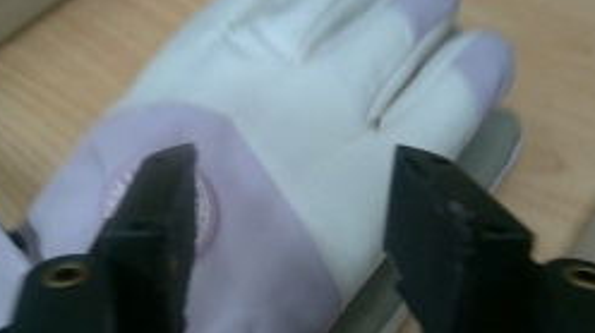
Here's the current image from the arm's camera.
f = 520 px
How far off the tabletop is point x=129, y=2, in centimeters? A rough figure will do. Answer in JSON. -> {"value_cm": 0}
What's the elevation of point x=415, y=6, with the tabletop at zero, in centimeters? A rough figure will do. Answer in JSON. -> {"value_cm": 7}
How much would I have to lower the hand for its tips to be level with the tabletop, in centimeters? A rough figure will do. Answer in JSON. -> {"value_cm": 8}
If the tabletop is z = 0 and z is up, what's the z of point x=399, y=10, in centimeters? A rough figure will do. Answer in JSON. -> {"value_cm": 7}
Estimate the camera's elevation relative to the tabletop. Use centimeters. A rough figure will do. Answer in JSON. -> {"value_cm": 18}
